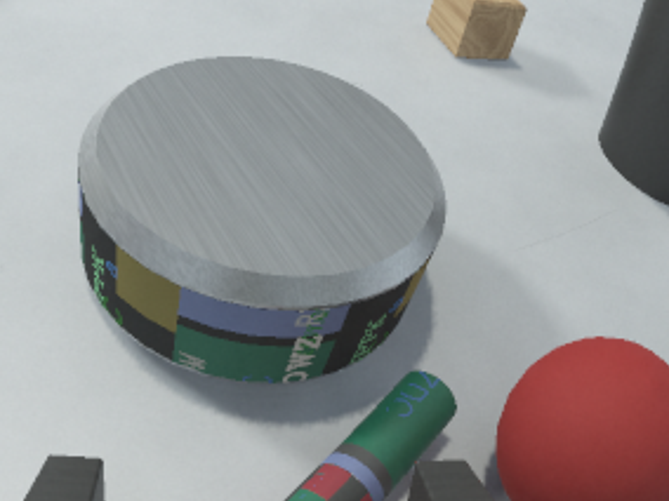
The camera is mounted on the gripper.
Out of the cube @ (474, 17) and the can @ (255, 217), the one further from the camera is the cube.
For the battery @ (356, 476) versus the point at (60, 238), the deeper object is the point at (60, 238).
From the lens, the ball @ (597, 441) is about 114 millimeters away.
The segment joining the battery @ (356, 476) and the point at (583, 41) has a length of 286 millimeters.
